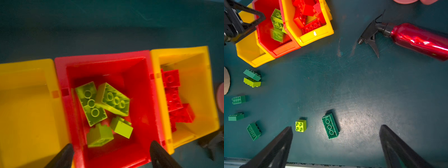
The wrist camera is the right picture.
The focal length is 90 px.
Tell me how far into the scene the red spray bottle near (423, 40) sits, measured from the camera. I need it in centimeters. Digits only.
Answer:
19.9
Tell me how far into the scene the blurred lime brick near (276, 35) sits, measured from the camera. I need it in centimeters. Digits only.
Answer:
32.3
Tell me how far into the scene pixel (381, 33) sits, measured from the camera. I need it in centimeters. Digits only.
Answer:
25.6
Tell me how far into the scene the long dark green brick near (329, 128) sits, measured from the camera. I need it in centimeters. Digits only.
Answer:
30.1
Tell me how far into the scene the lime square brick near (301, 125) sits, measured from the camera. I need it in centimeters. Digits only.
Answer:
33.4
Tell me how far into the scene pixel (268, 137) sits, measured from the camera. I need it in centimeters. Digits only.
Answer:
41.5
